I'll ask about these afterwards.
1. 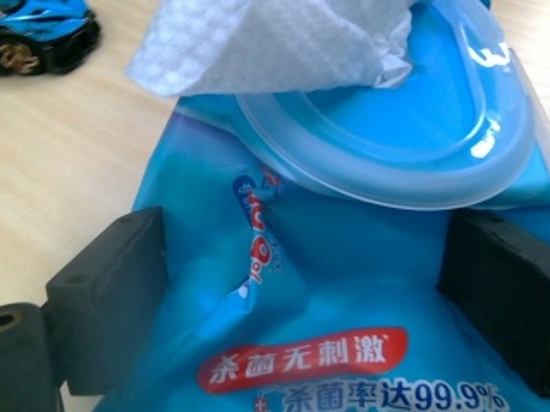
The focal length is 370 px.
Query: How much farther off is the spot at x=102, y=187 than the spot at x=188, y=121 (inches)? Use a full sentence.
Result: The depth of the spot at x=102, y=187 exceeds that of the spot at x=188, y=121 by 2.6 inches.
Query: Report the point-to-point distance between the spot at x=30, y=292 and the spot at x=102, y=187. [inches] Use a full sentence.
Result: The distance from the spot at x=30, y=292 to the spot at x=102, y=187 is 1.9 inches.
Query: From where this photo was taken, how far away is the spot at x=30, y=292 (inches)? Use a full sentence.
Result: The camera sees the spot at x=30, y=292 at a depth of 5.1 inches.
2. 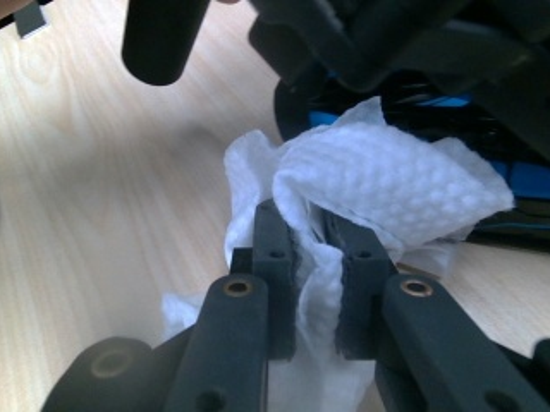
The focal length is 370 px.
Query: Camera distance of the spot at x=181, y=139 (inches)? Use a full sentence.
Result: The distance from the camera to the spot at x=181, y=139 comes out to 6.4 inches.
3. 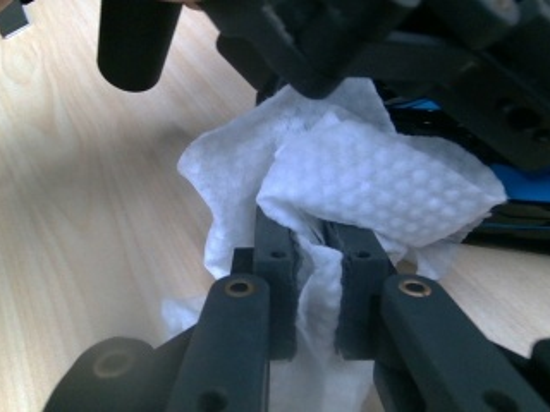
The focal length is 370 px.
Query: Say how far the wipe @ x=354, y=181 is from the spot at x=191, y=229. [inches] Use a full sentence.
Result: The distance separating the wipe @ x=354, y=181 and the spot at x=191, y=229 is roughly 2.9 inches.
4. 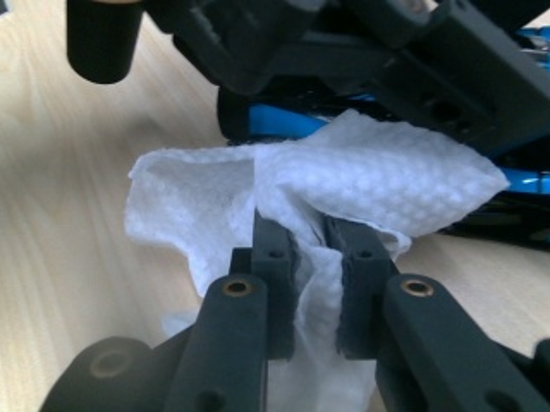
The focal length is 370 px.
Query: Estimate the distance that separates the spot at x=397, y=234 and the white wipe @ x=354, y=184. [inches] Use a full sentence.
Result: Measured point to point, the spot at x=397, y=234 and the white wipe @ x=354, y=184 are 0.6 inches apart.
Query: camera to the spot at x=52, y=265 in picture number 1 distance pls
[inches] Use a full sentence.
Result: Relative to the camera, the spot at x=52, y=265 in picture number 1 sits at a depth of 5.3 inches.
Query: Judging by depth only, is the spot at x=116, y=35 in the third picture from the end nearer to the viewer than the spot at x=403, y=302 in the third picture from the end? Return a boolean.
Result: False
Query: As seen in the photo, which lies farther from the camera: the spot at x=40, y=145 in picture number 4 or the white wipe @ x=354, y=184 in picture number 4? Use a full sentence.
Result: When the spot at x=40, y=145 in picture number 4 and the white wipe @ x=354, y=184 in picture number 4 are compared by camera distance, the farther is the spot at x=40, y=145 in picture number 4.
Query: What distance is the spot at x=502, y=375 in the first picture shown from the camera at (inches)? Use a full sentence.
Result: From where the picture was taken, the spot at x=502, y=375 in the first picture shown is about 3.2 inches away.
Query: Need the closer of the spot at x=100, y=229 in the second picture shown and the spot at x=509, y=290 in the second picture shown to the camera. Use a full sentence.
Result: The nearer to the camera, of the spot at x=100, y=229 in the second picture shown and the spot at x=509, y=290 in the second picture shown, is the spot at x=509, y=290 in the second picture shown.
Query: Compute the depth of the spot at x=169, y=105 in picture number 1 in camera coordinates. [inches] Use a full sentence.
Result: Measured from the camera, the spot at x=169, y=105 in picture number 1 is 7.4 inches away.
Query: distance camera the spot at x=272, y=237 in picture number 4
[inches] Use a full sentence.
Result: In camera coordinates, the spot at x=272, y=237 in picture number 4 has a depth of 3.0 inches.
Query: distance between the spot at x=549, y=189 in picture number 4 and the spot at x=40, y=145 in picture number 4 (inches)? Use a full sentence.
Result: As the crow flies, the spot at x=549, y=189 in picture number 4 to the spot at x=40, y=145 in picture number 4 is 7.8 inches.
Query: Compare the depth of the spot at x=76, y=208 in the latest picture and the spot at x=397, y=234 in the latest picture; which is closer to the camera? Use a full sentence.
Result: Of the two, the spot at x=76, y=208 in the latest picture and the spot at x=397, y=234 in the latest picture, the one nearest the camera is the spot at x=397, y=234 in the latest picture.
